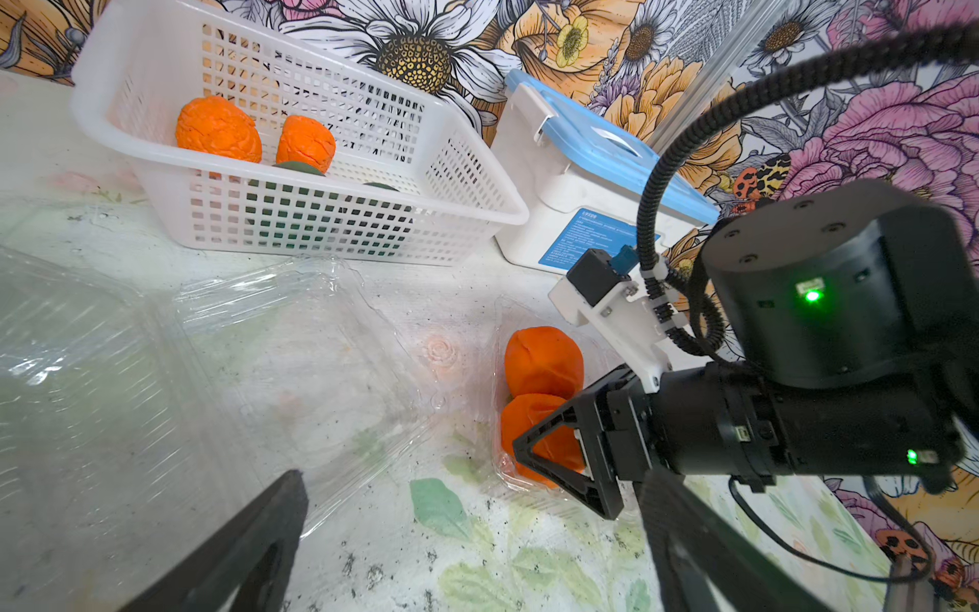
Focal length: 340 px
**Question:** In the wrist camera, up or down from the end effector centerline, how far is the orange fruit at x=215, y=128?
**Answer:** up 3 inches

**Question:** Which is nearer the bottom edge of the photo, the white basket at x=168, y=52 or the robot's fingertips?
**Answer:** the robot's fingertips

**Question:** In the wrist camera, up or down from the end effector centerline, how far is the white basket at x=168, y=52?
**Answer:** up 5 inches

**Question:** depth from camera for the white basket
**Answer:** 12 inches

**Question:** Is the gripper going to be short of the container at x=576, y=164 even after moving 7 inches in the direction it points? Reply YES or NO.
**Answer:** YES

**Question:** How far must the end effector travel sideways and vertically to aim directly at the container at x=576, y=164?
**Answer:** right 4 inches, then up 1 inch

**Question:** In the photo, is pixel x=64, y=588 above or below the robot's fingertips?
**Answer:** below

